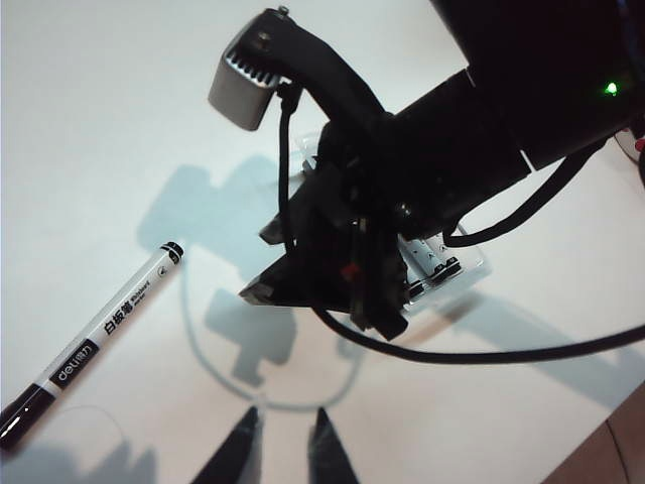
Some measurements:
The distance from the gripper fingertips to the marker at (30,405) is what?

My estimate: 21.1 cm.

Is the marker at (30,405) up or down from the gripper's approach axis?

Shift down.

